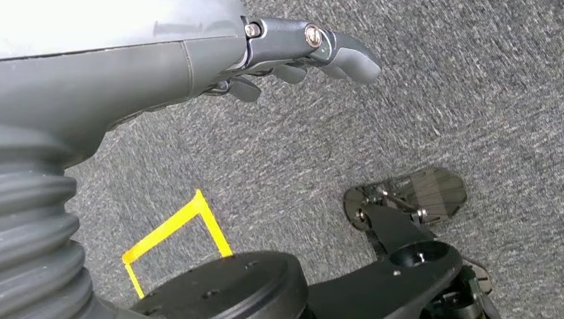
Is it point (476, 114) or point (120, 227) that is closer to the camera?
point (476, 114)

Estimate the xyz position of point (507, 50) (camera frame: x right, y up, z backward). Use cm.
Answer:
(38.8, 18.7, -52.9)

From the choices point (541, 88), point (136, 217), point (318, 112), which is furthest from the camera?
point (136, 217)

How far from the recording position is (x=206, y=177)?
91.4 cm

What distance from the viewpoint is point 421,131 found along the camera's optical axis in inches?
24.19

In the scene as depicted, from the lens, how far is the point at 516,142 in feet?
1.770

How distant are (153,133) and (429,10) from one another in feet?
2.686

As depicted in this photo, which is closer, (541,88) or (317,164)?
(541,88)

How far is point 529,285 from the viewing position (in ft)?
1.824

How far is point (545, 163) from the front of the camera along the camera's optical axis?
52.2 centimetres

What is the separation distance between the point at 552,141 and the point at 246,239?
2.311 ft

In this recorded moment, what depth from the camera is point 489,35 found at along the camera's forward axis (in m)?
0.539

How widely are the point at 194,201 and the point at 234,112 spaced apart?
0.304m

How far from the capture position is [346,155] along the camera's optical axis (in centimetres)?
69.8

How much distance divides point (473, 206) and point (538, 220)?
0.102m

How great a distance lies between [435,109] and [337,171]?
24.0cm

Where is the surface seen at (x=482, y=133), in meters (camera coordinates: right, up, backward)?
(0.366, 0.047, -0.563)

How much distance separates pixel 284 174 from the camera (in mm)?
784

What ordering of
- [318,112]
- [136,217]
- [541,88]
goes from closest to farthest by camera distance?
[541,88], [318,112], [136,217]

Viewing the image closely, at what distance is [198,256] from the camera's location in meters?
0.975

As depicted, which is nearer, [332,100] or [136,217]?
[332,100]

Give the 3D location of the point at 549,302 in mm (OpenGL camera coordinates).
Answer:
(479, -257, -544)

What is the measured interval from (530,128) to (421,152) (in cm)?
18.2
